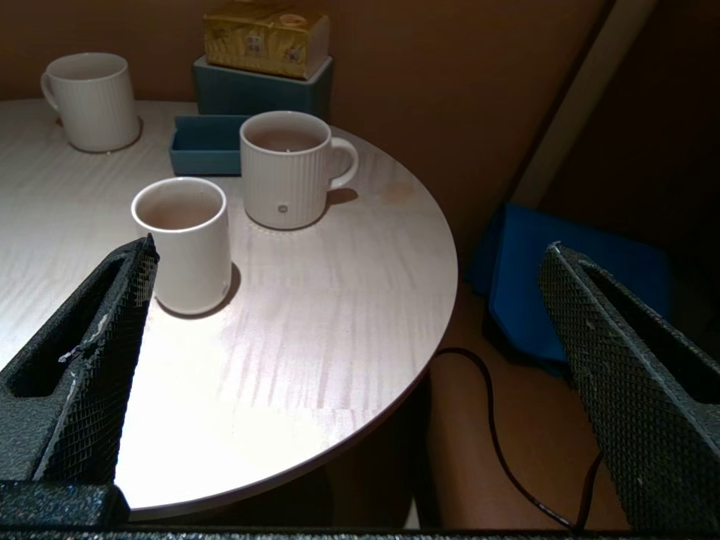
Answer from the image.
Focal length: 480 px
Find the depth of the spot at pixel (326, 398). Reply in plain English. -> Somewhere near 36.8cm.
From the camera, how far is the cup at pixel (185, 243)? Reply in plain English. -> Depth: 35.3cm.
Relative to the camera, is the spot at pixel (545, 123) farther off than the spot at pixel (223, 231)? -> yes
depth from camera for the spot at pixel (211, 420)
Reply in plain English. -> The spot at pixel (211, 420) sits about 34.8cm away.
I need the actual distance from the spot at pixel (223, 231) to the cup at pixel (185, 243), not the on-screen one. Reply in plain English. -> roughly 3.4cm
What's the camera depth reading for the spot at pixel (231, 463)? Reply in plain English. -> The camera is 32.6cm from the spot at pixel (231, 463).
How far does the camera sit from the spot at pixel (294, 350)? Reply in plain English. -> Looks like 39.7cm.
